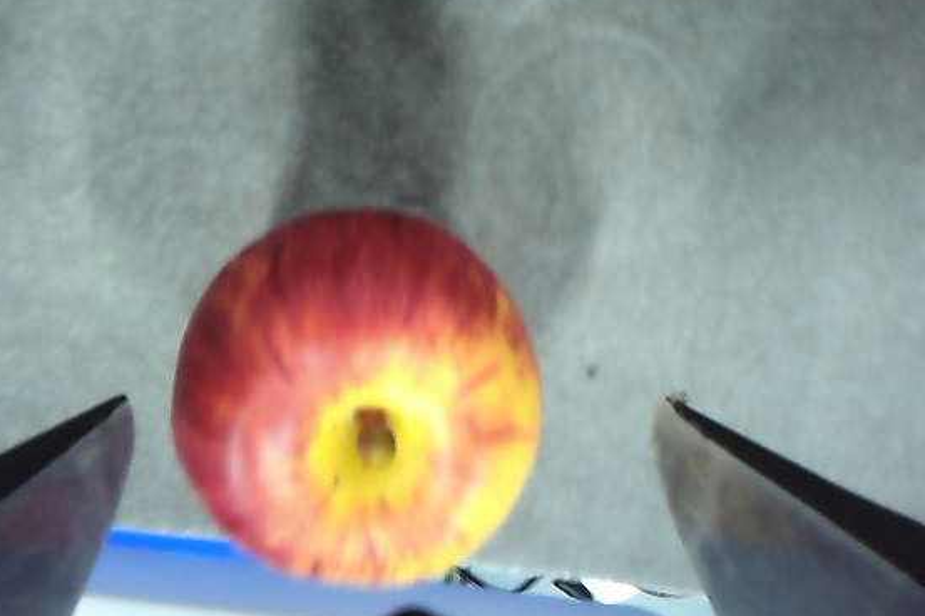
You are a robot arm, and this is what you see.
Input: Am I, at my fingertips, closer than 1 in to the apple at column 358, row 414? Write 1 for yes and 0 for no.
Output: 1
